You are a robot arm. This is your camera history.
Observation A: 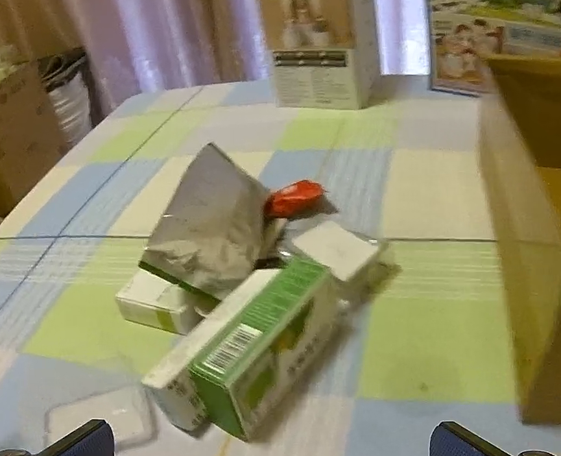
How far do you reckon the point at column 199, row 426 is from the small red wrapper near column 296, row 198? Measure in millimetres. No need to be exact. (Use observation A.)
241mm

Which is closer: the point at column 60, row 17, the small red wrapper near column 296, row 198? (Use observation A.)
the small red wrapper near column 296, row 198

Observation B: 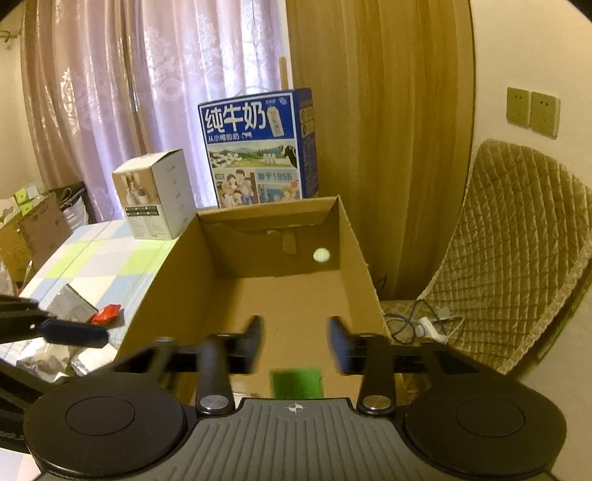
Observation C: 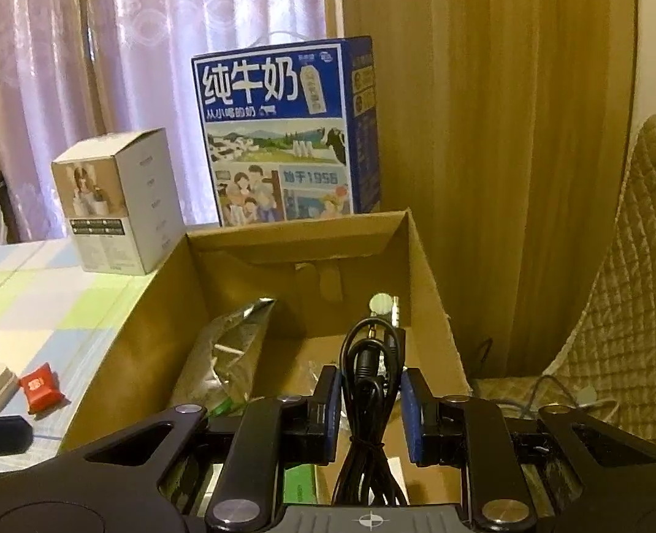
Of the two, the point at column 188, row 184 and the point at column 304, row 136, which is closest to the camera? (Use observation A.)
the point at column 188, row 184

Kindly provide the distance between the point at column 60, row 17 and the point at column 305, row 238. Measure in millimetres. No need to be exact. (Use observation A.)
1744mm

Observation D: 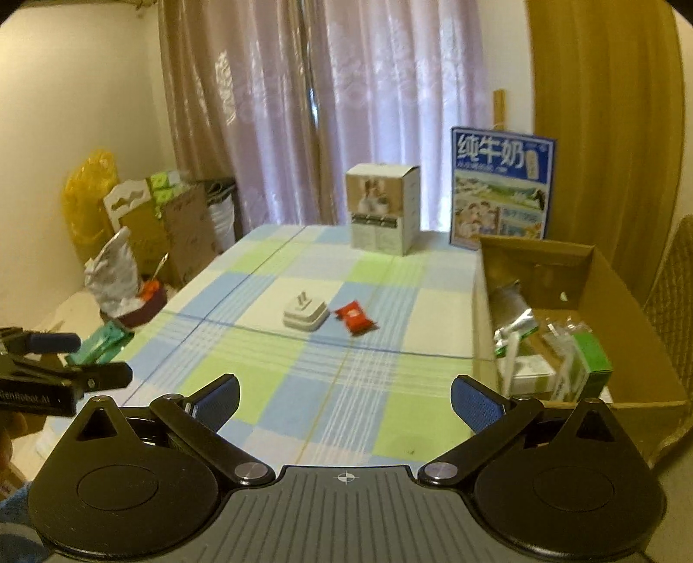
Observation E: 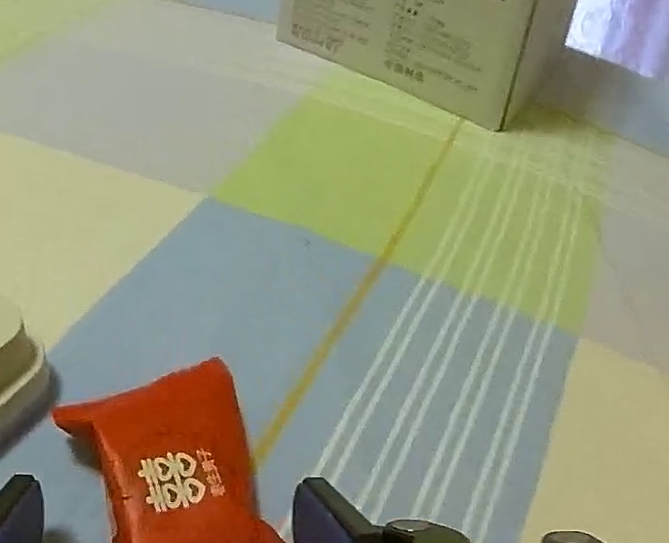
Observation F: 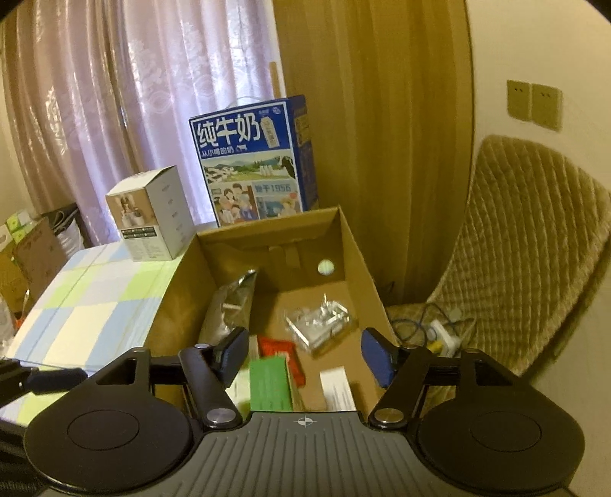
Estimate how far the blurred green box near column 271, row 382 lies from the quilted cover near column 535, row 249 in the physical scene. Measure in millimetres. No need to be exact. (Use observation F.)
545mm

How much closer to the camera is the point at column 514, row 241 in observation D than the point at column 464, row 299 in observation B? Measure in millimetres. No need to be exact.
188mm

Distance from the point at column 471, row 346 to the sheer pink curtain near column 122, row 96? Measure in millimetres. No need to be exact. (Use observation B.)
1876mm

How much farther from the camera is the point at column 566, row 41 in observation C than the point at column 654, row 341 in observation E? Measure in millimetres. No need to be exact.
345mm

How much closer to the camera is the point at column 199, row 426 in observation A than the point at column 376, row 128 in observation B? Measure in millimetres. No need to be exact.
323mm

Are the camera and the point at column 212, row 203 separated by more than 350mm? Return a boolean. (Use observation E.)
false

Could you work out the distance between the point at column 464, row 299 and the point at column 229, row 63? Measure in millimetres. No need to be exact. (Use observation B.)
1435mm

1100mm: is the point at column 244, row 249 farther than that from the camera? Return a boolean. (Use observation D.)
false

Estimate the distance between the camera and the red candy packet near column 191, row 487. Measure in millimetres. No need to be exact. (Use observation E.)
156mm

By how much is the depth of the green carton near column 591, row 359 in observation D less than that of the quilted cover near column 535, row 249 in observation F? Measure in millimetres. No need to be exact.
184mm

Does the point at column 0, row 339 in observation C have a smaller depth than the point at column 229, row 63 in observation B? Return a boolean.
true

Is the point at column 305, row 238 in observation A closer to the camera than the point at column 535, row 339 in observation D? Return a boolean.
true

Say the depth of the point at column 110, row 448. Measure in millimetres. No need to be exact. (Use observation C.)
74mm

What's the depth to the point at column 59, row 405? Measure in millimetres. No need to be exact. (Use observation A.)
321mm

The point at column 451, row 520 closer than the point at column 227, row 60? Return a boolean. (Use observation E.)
true

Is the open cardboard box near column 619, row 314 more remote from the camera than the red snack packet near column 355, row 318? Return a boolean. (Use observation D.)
false

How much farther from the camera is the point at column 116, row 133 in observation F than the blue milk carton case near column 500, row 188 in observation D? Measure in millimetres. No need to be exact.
591mm

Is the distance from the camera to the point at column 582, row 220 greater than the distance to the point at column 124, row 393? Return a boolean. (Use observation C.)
true

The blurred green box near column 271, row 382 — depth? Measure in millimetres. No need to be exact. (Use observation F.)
196mm

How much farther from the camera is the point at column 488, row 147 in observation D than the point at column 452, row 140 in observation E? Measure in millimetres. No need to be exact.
226mm

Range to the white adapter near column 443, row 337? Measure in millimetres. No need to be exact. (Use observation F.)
657mm

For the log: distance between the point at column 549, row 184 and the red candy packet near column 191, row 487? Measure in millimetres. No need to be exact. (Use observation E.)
225mm

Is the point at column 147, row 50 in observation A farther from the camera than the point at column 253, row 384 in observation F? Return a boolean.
true

